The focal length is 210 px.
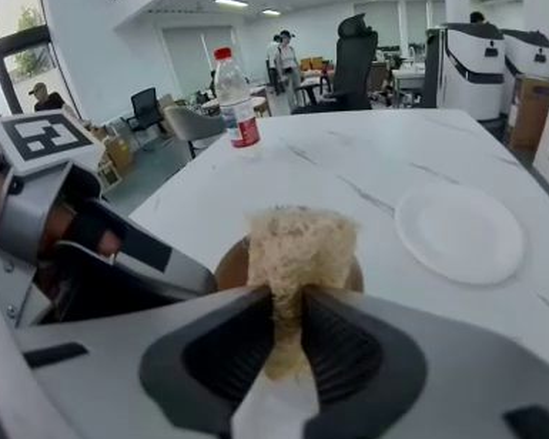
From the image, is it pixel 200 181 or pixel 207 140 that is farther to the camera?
pixel 207 140

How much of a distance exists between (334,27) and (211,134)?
556.6 cm

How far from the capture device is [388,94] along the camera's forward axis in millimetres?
3258

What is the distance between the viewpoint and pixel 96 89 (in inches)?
101.18

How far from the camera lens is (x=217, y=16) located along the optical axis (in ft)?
13.844

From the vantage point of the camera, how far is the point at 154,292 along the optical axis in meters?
0.125

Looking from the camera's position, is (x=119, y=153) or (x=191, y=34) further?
(x=191, y=34)

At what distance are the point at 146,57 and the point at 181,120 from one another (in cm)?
376.0

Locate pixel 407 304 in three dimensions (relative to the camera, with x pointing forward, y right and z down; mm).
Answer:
(172, 116, 80)

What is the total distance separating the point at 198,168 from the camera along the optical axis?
468 mm

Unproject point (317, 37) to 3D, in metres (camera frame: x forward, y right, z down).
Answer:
(4.314, 1.078, -4.715)

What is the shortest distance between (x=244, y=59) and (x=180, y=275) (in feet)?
22.463

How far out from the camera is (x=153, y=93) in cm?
277.4

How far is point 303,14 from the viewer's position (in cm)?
396.1

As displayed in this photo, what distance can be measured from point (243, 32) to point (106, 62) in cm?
381.9

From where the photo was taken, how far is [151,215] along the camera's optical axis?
1.208 ft
